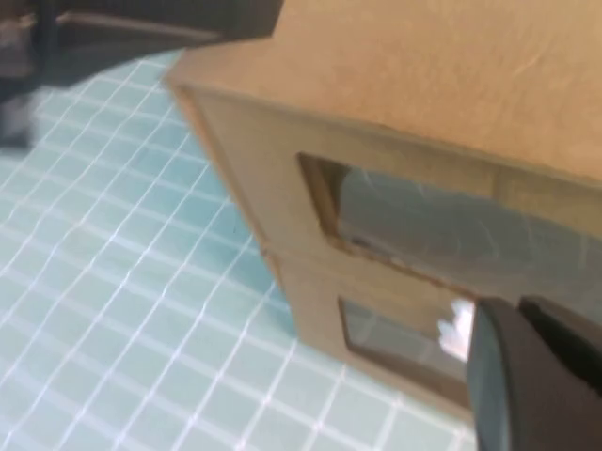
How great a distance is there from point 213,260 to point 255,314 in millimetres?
77

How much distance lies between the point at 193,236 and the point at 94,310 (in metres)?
0.118

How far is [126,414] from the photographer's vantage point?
483 mm

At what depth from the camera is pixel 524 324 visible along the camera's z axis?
96 mm

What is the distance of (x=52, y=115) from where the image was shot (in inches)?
29.67

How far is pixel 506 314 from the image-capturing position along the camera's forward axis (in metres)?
0.102

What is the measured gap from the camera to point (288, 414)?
45.2 cm

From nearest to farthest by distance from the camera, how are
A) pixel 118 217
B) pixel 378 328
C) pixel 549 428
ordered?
pixel 549 428 < pixel 378 328 < pixel 118 217

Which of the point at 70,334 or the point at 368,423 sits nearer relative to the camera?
the point at 368,423

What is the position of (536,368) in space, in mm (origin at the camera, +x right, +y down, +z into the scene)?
(34, 19, 80)

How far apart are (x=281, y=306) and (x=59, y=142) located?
39.3cm

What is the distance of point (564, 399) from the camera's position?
0.069 meters

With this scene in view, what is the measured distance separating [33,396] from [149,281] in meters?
0.142

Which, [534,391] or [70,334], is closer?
[534,391]

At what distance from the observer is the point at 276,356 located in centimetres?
48.2

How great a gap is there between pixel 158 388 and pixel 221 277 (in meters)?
0.114

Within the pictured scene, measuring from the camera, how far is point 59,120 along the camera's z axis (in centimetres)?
74.2

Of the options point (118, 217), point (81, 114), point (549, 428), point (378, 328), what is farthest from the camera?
point (81, 114)

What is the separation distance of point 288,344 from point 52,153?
0.414 m

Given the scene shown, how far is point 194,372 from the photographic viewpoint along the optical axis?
491mm

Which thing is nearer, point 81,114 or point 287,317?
point 287,317

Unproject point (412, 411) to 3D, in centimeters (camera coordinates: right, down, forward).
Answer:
(9.0, 13.6, 43.3)

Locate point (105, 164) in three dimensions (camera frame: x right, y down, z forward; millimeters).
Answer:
(-220, -79, 671)
